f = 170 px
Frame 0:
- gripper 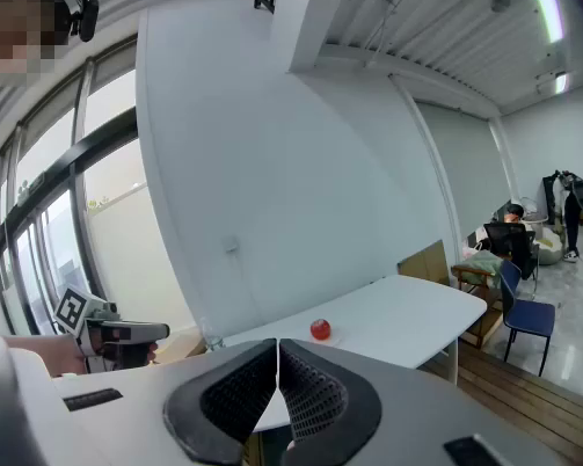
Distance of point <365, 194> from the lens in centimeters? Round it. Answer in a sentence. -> The range from the camera to point <365, 194> is 119cm.
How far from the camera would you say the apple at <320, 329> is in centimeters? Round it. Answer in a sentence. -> The distance between the lens and the apple at <320, 329> is 58cm.
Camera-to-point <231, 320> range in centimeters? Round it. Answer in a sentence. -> The distance between the camera and point <231, 320> comes out to 91cm.
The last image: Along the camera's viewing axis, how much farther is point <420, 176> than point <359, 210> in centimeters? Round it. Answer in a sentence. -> Along the viewing axis, point <420, 176> lies beyond point <359, 210> by 19cm.
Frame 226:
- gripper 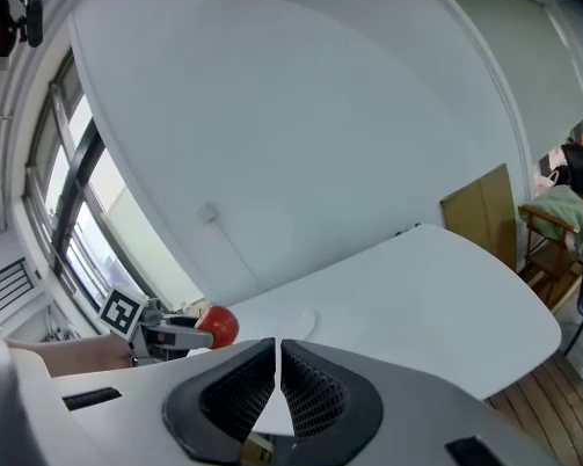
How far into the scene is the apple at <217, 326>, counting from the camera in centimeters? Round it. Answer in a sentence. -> Seen from the camera, the apple at <217, 326> lies at a depth of 25cm.
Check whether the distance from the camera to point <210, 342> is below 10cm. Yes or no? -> no
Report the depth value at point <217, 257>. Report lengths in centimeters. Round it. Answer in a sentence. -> From the viewpoint of this photo, point <217, 257> is 91cm away.
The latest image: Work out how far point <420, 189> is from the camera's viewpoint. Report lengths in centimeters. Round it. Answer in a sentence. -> The photo places point <420, 189> at a depth of 75cm.
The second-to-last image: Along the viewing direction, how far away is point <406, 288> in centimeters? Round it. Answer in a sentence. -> Point <406, 288> appears at a camera distance of 75cm.
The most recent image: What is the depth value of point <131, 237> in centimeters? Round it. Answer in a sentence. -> Seen from the camera, point <131, 237> lies at a depth of 120cm.
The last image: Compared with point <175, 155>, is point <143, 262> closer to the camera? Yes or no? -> no
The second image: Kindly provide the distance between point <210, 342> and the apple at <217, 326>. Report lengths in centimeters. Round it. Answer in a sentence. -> The distance of point <210, 342> from the apple at <217, 326> is about 3cm.
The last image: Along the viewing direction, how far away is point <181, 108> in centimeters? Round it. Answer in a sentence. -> The distance between the camera and point <181, 108> comes out to 70cm.
